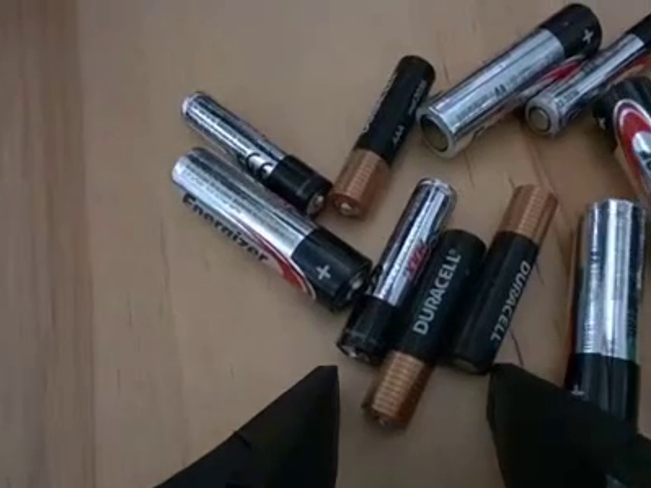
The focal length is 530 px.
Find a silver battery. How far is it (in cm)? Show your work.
Pixel: (611, 237)
Endpoints: (575, 276), (641, 282)
Size in the image = sqrt((641 - 575)^2 + (282 - 276)^2) = 66 px
Physical size ≈ 1.2 cm
Depth = focal length * physical size / size in the image = 530 * 1.2 / 66 = 9.6 cm
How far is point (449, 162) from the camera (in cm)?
12.8
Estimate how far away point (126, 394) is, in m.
0.113
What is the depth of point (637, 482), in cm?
6.0
